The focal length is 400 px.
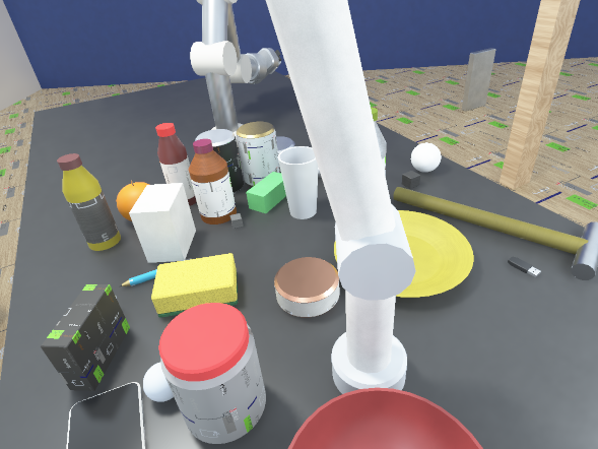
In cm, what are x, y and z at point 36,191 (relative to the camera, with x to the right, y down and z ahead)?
(-55.1, -7.0, 86.0)

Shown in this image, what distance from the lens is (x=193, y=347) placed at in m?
0.35

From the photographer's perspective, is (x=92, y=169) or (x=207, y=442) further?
(x=92, y=169)

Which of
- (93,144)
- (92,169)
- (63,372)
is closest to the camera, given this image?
(63,372)

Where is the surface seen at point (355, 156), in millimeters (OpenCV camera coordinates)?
(38, -45, 270)

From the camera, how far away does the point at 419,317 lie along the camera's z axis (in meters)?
0.50

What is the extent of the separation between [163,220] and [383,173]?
390mm

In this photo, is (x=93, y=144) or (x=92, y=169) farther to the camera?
(x=93, y=144)

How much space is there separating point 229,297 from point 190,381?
0.644 ft

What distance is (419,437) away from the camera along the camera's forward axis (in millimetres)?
364

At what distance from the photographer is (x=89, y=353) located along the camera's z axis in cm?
44.9

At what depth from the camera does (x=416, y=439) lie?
1.198 ft

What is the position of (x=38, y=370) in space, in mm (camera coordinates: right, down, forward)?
(-308, 172, 488)

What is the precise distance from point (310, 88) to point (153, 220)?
411mm

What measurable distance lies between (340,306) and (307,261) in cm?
7.5

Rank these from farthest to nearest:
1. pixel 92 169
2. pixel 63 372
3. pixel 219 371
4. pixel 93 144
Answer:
pixel 93 144
pixel 92 169
pixel 63 372
pixel 219 371

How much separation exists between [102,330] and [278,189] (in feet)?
1.23

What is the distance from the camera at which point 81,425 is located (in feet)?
1.37

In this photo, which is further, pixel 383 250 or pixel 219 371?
pixel 219 371

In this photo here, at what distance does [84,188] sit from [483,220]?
0.61 m

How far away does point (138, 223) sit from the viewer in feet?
1.94

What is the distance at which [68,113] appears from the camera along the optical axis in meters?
1.27

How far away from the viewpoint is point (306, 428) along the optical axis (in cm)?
35.1
